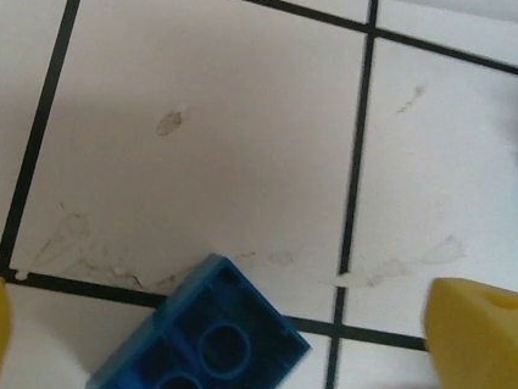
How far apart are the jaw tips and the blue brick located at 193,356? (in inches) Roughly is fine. I'd put it at 1 in.
